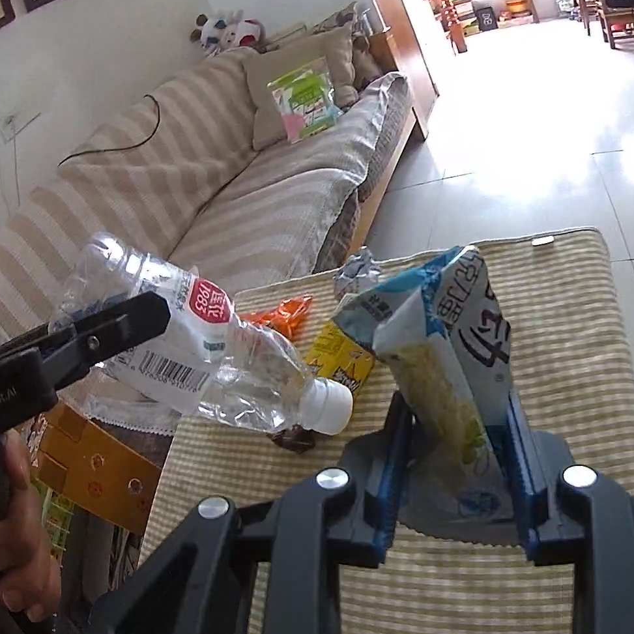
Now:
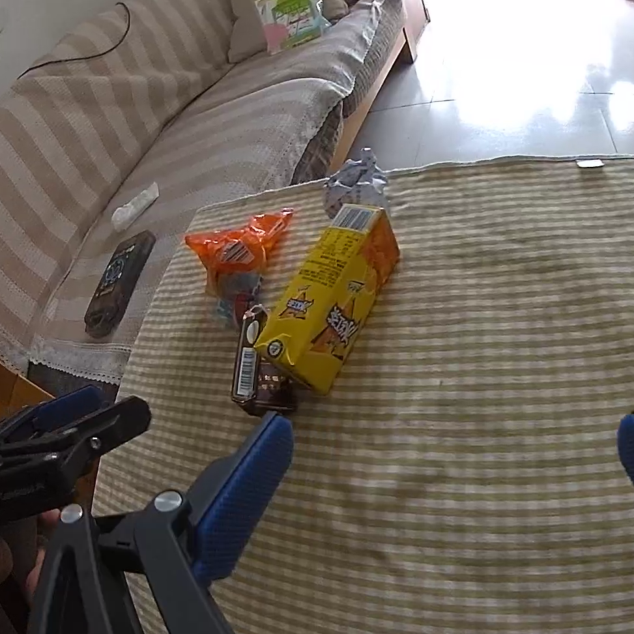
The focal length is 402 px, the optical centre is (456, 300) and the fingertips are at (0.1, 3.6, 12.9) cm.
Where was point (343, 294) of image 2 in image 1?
[344, 360]
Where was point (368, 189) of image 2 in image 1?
[365, 280]
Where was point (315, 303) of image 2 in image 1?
[323, 367]
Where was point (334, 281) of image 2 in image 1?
[337, 351]
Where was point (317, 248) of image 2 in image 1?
[326, 327]
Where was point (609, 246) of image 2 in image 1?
[551, 310]
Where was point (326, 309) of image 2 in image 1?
[332, 371]
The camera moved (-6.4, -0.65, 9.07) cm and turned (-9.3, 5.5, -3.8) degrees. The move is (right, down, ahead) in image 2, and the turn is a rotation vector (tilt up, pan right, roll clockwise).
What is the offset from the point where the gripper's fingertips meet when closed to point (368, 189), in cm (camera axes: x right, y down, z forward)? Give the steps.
Match in image 1: (365, 280)
Lens distortion: small
Corrected for the turn = (365, 280) rotated by (9.3, -5.5, 3.8) degrees = (325, 204)
Shift in x = 325 - 368 = -43 px
Pixels from centre = 325 - 456 = -131 px
Depth = (focal length · move right - pixels from centre · move ahead) / shift = (402 · (-6.4) - (-131) · 9.07) / (-43) = (-2572.8 - (-1188.17)) / (-43) = -1384.63 / (-43) = 32.2 cm
Right of the camera ≈ -7.3 cm
Down from the camera ≈ -9.3 cm
From the fingertips = (right, down, depth) - fingertips = (-7.3, -9.3, 32.2) - (0.1, 3.6, 12.9) = (-7.4, -12.9, 19.3) cm
Between the fingers? no
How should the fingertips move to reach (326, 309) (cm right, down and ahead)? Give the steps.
Match in image 1: (332, 371)
Lens distortion: too large to triangulate
Estimated depth ≈ 24.6 cm
Right of the camera ≈ -8.2 cm
Down from the camera ≈ 0.5 cm
From the fingertips = (right, down, depth) - fingertips = (-8.2, 0.5, 24.6) - (0.1, 3.6, 12.9) = (-8.3, -3.1, 11.7) cm
Between the fingers? no
